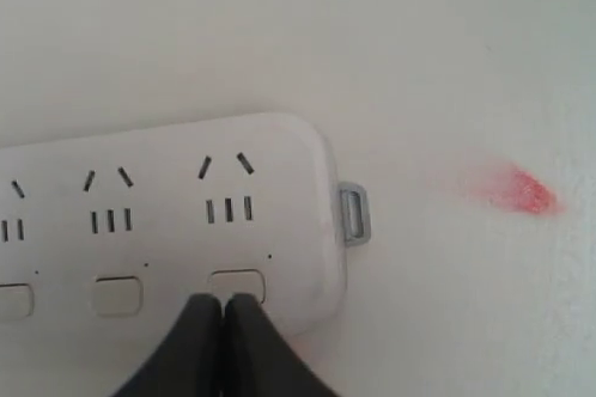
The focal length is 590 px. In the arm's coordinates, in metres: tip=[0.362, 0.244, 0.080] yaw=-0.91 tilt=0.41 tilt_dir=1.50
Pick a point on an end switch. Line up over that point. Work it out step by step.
End switch: pixel (245, 281)
Spot straight below the gripper: (281, 295)
Gap right in the picture ≈ -0.012 m
Gap up in the picture ≈ 0.003 m
Picture right, in the arm's axes = (cos(yaw), sin(yaw)) = (cos(-0.91), sin(-0.91)) = (0.614, -0.790)
Picture up, in the arm's axes = (-sin(yaw), cos(yaw)) = (0.790, 0.614)
Move = gap right × picture right + gap up × picture up = -0.012 × (0.614, -0.790) + 0.003 × (0.790, 0.614) = (-0.005, 0.011) m
Target = tip + move = (0.362, 0.244) + (-0.005, 0.011) = (0.357, 0.255) m
Distance to move = √((-0.005)² + 0.011²) = 0.012 m
Lined up already (within 0.02 m)? 0.012 < 0.02, so yes
